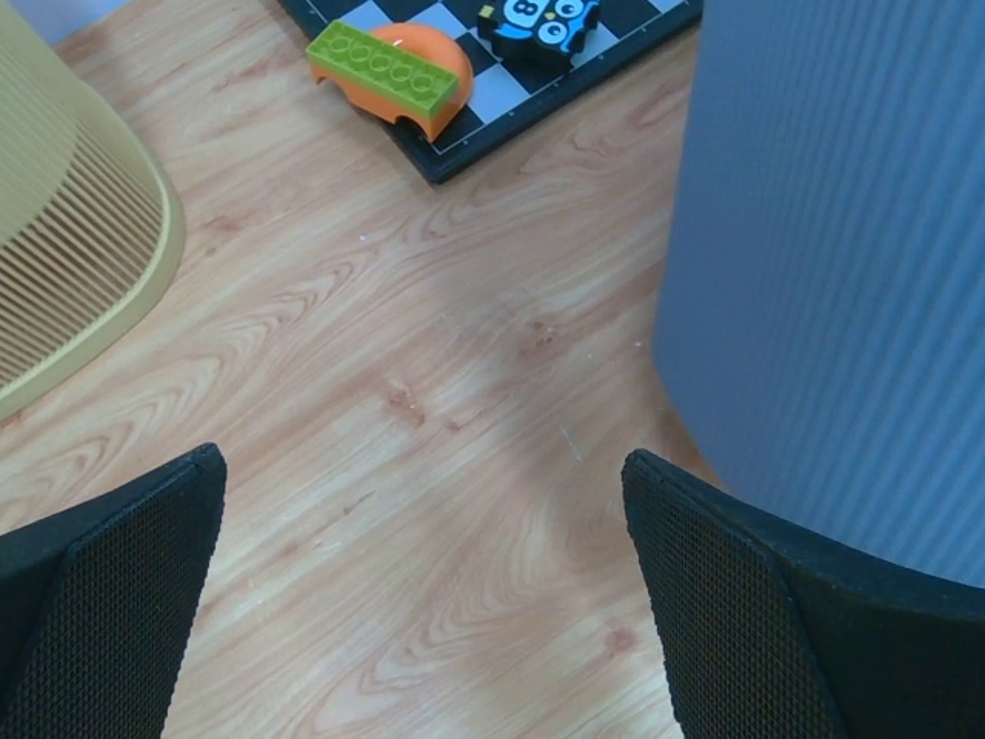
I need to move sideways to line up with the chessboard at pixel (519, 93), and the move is 5.6 cm to the right.
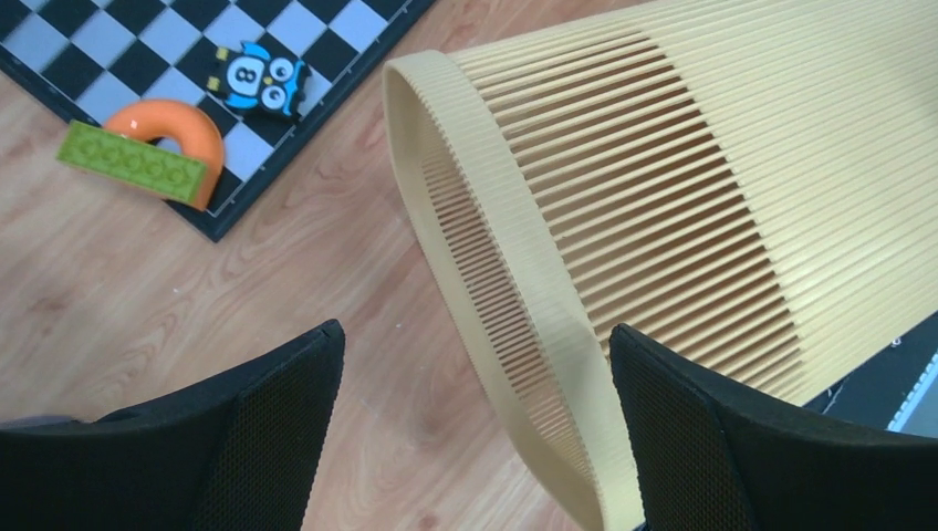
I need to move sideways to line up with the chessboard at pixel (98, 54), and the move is 30.8 cm to the left.
